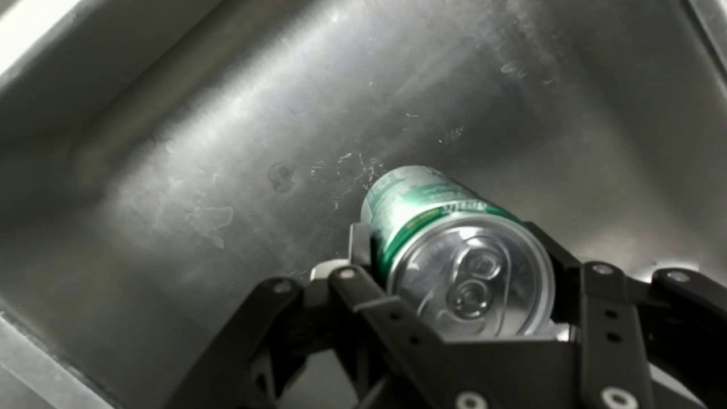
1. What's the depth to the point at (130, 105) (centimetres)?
29.7 cm from the camera.
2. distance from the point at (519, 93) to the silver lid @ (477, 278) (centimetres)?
Best guess: 23.0 cm.
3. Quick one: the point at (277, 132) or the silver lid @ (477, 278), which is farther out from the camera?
The point at (277, 132), I'd say.
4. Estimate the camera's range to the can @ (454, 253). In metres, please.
It's 0.137 m away.
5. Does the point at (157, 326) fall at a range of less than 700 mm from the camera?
Yes
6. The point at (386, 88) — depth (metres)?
Looks like 0.315 m.
